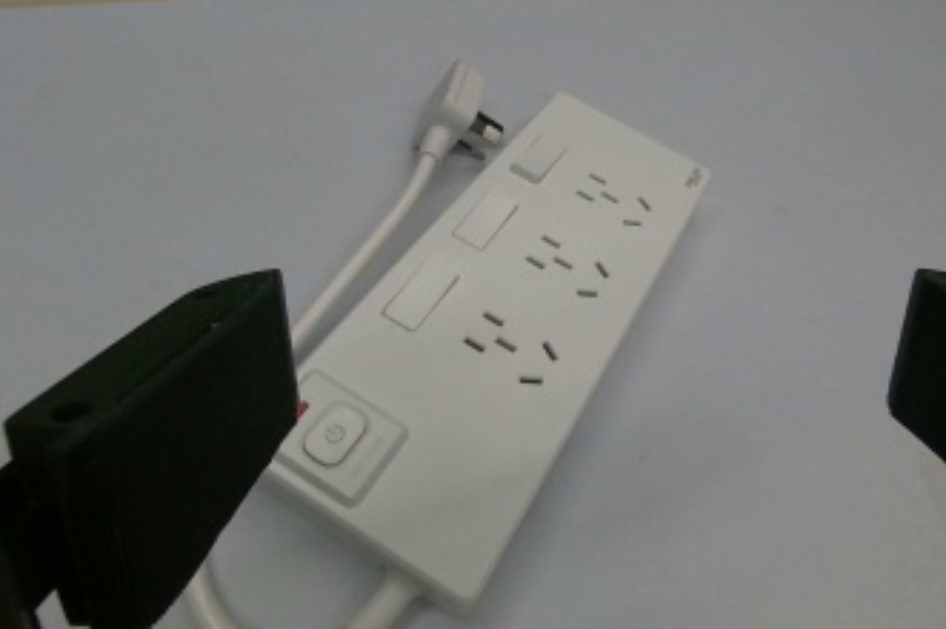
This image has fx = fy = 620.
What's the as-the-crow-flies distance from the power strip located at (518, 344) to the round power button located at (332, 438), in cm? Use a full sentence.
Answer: The 3D distance between the power strip located at (518, 344) and the round power button located at (332, 438) comes to 6.9 centimeters.
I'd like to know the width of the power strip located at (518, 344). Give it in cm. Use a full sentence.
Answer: The true width of the power strip located at (518, 344) is 8.3 centimeters.
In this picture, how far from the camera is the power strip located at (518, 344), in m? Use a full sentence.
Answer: Relative to the camera, the power strip located at (518, 344) sits at a depth of 0.220 meters.
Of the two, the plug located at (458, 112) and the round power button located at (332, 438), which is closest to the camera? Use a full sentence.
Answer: The plug located at (458, 112) and the round power button located at (332, 438) differ in depth, and the closer of them is the round power button.
